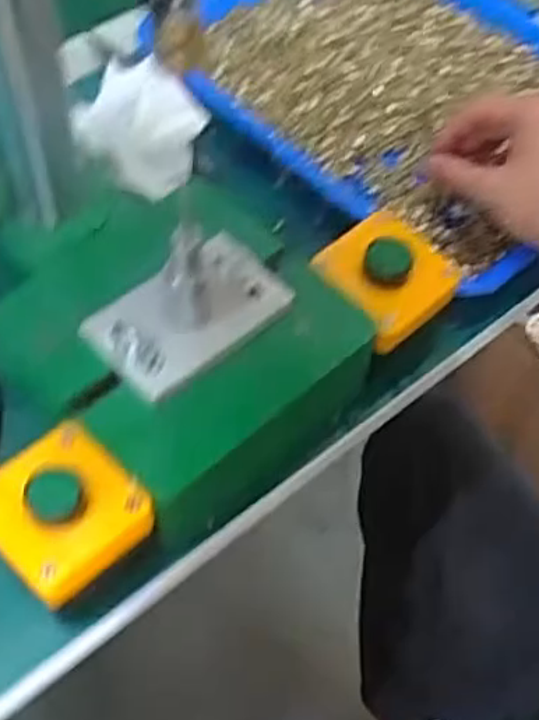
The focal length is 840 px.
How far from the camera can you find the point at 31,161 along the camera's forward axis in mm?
492

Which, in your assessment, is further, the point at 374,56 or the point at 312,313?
the point at 374,56

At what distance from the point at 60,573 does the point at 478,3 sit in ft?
1.771

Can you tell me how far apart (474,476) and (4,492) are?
510 millimetres

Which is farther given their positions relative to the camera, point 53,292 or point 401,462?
point 401,462

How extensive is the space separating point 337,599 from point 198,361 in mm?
729

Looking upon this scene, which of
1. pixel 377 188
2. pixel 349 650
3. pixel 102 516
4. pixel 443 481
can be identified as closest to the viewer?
pixel 102 516

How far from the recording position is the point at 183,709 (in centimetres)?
102.6

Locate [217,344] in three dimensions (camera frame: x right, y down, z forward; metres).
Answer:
(-0.028, -0.007, 0.449)

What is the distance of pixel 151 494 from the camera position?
0.414 m

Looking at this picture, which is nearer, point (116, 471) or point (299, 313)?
point (116, 471)

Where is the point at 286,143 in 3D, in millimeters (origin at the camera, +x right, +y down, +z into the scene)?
(12, -144, 603)

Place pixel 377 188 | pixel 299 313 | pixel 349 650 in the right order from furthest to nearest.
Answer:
1. pixel 349 650
2. pixel 377 188
3. pixel 299 313

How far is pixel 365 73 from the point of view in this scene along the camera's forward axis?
64.1cm

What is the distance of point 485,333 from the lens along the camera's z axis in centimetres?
54.5

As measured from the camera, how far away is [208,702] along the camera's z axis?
1032 millimetres

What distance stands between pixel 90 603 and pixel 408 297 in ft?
0.800

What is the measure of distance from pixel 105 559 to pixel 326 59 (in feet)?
1.391

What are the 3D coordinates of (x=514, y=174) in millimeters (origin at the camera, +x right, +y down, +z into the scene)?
(143, -106, 513)

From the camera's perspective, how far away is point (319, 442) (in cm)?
48.8

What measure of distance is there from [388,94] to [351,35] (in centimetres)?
6.4

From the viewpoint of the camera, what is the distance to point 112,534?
397 millimetres

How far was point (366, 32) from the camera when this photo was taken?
0.672 metres
